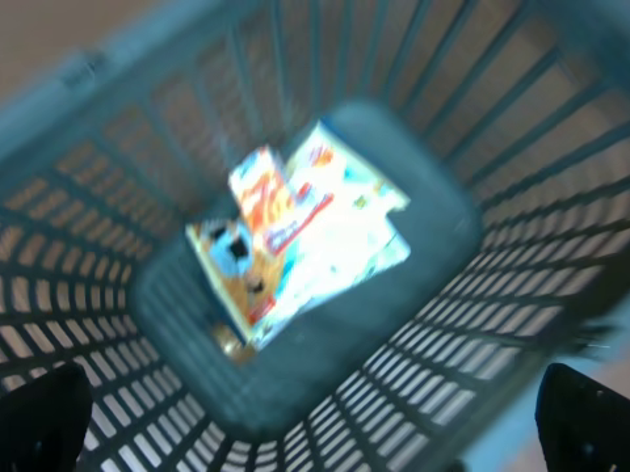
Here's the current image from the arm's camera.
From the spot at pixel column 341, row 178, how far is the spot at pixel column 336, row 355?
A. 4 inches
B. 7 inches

B

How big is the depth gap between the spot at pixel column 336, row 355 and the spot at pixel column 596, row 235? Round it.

6 inches.

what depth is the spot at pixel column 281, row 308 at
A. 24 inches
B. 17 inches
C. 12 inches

B

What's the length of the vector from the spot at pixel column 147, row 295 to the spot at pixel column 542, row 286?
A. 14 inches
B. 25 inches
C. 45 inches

A

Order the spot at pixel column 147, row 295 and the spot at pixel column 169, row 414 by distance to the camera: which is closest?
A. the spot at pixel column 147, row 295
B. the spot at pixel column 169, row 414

B

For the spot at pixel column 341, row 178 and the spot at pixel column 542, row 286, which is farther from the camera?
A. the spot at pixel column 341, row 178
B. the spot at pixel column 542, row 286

A

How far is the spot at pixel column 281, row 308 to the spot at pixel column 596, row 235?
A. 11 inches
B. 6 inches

A

